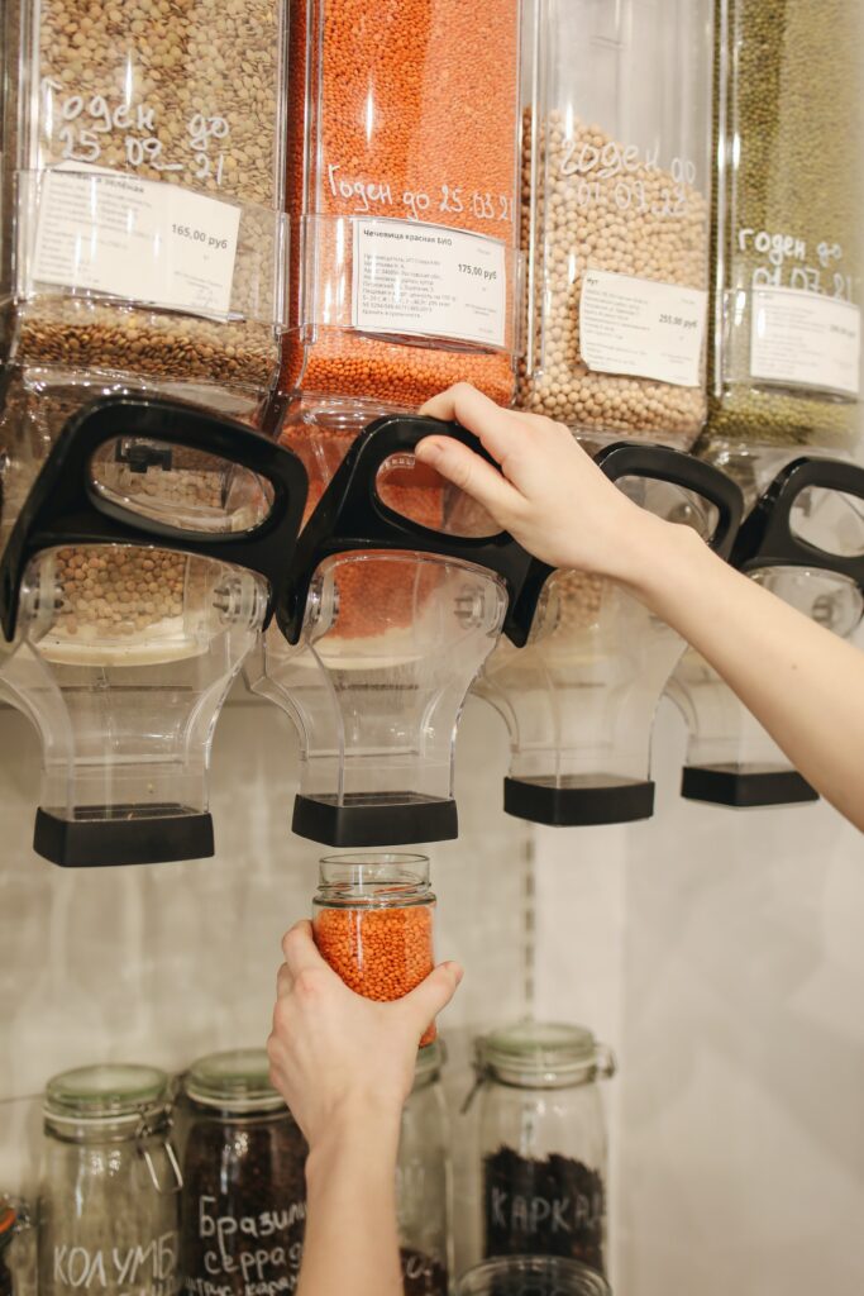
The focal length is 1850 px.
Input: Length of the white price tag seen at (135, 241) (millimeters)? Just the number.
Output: 107
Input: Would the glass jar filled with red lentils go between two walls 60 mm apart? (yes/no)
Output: No
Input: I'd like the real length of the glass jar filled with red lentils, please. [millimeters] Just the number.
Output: 127
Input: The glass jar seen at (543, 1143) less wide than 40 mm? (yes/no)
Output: No
